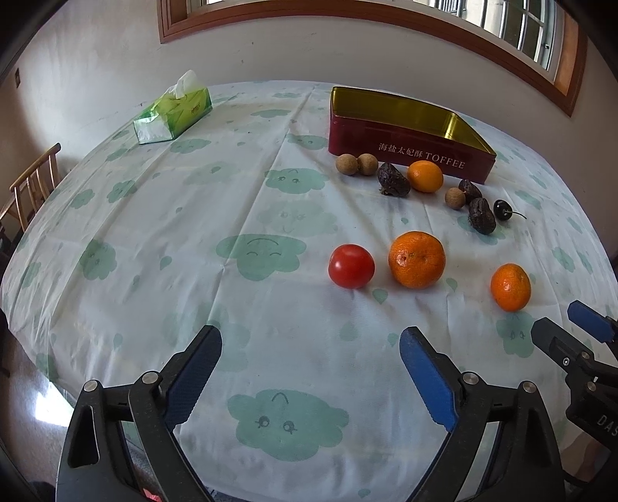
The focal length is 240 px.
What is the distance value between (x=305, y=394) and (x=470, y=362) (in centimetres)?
11.9

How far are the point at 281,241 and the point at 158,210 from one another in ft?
0.47

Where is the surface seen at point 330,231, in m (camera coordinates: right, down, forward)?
(0.016, -0.025, 0.197)

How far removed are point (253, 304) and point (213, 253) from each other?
5.8cm

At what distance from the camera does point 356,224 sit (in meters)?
0.20

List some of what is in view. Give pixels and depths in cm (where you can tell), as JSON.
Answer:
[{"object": "big orange", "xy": [416, 258], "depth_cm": 14.7}, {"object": "bench", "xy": [34, 170]}, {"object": "smaller orange", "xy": [510, 287], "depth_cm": 14.0}]

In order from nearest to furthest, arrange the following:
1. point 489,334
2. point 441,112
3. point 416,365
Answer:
point 416,365
point 489,334
point 441,112

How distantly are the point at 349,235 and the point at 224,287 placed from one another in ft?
0.35

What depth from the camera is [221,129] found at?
31.6 centimetres

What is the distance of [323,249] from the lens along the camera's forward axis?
0.18 meters

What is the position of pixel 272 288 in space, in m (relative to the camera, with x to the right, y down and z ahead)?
(-0.027, 0.019, 0.165)

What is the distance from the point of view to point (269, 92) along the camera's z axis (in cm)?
44.7

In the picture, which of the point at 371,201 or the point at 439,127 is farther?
the point at 439,127

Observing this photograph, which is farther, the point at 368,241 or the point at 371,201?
the point at 371,201

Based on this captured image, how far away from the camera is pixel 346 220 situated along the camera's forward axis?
204 millimetres

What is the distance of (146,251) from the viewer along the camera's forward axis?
0.587 feet

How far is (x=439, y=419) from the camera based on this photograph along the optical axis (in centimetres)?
6.1

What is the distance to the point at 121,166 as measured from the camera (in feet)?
0.90
